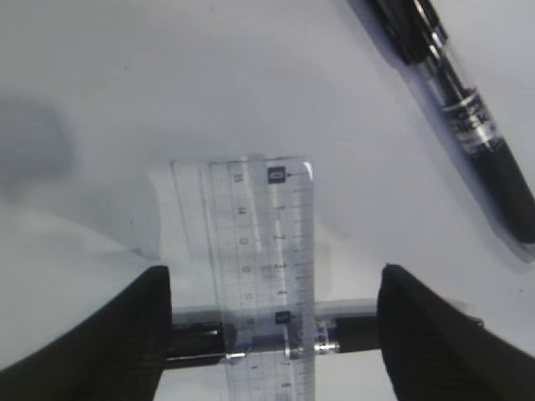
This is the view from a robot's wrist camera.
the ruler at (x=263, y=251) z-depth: 6in.
